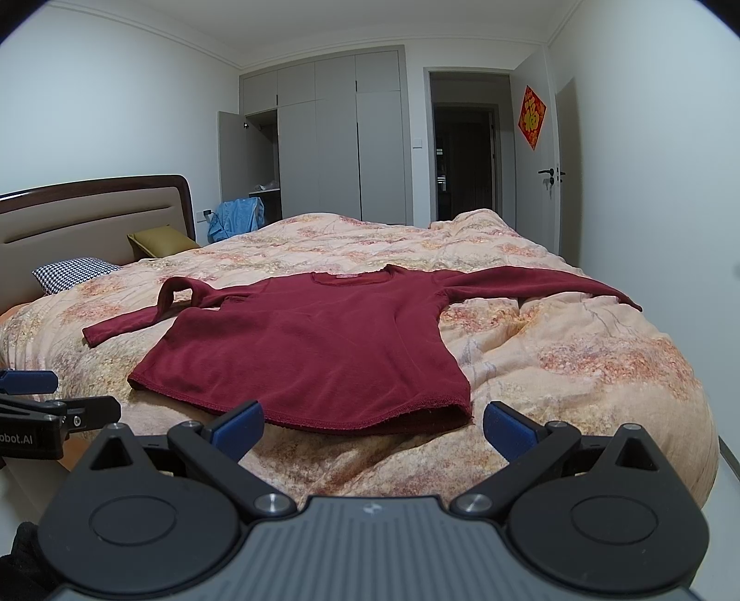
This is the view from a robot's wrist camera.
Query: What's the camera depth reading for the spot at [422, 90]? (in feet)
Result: 8.7 feet.
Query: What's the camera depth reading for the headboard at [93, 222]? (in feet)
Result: 4.6 feet.
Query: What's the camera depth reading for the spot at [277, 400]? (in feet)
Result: 1.1 feet.
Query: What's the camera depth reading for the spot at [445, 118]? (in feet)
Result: 13.0 feet.
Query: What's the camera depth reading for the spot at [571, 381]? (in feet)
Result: 1.0 feet.
